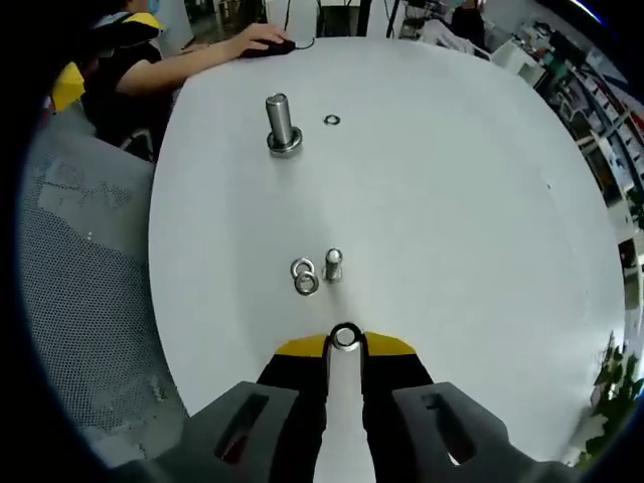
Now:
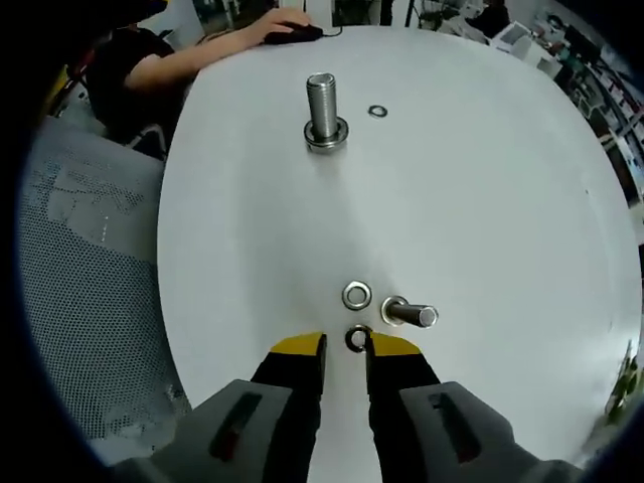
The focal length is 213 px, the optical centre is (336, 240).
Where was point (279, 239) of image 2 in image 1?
[245, 227]
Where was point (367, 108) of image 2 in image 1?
[324, 117]
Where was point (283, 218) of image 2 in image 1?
[249, 210]
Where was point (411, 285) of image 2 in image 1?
[349, 261]
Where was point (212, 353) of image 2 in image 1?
[191, 322]
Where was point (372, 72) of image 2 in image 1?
[335, 83]
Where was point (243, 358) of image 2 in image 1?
[215, 324]
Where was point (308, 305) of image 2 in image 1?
[266, 277]
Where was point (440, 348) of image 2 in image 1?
[379, 318]
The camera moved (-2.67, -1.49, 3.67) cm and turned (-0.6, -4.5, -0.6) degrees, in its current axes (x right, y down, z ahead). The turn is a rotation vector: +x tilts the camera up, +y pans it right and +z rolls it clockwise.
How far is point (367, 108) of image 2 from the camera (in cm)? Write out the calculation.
Match in image 1: (324, 117)
Lens distortion: too large to triangulate
Estimated depth ≈ 18.6 cm
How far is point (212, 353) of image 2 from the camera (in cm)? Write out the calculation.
Match in image 1: (191, 322)
Lens distortion: too large to triangulate
Estimated depth ≈ 12.8 cm
